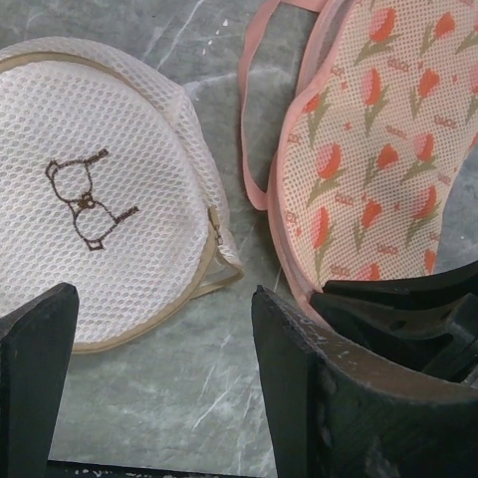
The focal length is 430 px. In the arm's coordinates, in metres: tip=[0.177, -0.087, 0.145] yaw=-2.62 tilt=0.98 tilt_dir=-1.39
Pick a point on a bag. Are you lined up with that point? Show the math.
Bag: at (60, 189)
Where the gripper would land, going straight down: (89, 273)
Gap right in the image ~ -0.017 m
Gap up in the image ~ 0.048 m
Image right, in the arm's axes = (cos(yaw), sin(yaw)) = (cos(-2.62), sin(-2.62)) = (-0.867, -0.498)
Image up, in the arm's axes = (-sin(yaw), cos(yaw)) = (0.498, -0.867)
Move = gap right * image right + gap up * image up = -0.017 * (-0.867, -0.498) + 0.048 * (0.498, -0.867) = (0.039, -0.033) m
Target = tip + move = (0.177, -0.087) + (0.039, -0.033) = (0.216, -0.120) m
Length of the move = sqrt(0.039**2 + (-0.033)**2) = 0.051 m
Lined up (within 0.02 m)? 0.051 >= 0.02, so no
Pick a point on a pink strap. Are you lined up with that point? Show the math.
Pink strap: at (254, 32)
Where the gripper would land, going straight down: (89, 273)
Gap right in the image ~ 0.130 m
Gap up in the image ~ 0.179 m
Image right, in the arm's axes = (cos(yaw), sin(yaw)) = (cos(-2.62), sin(-2.62)) = (-0.867, -0.498)
Image up, in the arm's axes = (-sin(yaw), cos(yaw)) = (0.498, -0.867)
Move = gap right * image right + gap up * image up = 0.130 * (-0.867, -0.498) + 0.179 * (0.498, -0.867) = (-0.024, -0.220) m
Target = tip + move = (0.177, -0.087) + (-0.024, -0.220) = (0.153, -0.307) m
Length of the move = sqrt((-0.024)**2 + (-0.220)**2) = 0.221 m
Lined up (within 0.02 m)? 0.221 >= 0.02, so no
